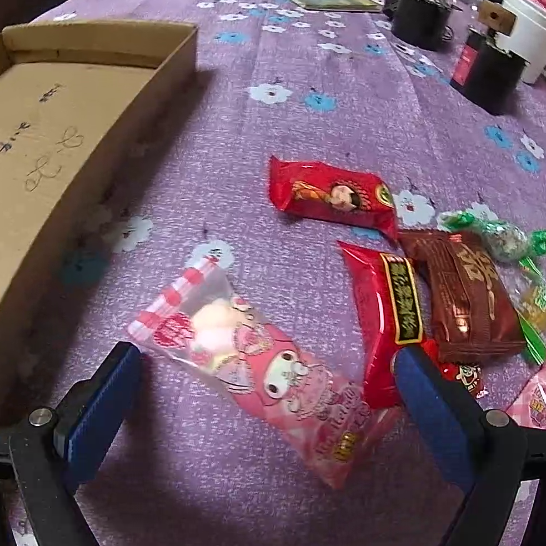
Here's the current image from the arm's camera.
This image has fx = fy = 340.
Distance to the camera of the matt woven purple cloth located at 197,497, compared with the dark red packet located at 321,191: closer.
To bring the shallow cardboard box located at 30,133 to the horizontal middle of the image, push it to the right.
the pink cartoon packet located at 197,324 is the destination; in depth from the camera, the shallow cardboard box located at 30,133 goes closer
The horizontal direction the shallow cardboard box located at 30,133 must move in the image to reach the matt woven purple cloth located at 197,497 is right.
